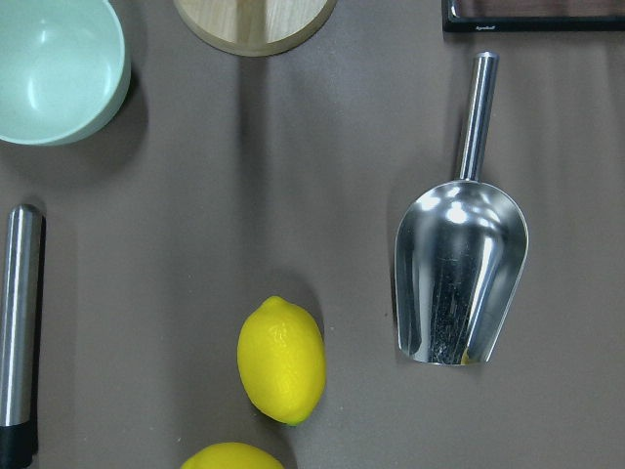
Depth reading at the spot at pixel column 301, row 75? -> 385 millimeters
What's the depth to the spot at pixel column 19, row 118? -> 366 millimeters
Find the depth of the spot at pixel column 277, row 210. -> 378 millimeters
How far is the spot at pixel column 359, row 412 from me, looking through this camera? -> 365 millimeters
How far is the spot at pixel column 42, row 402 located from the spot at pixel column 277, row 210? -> 250 millimeters
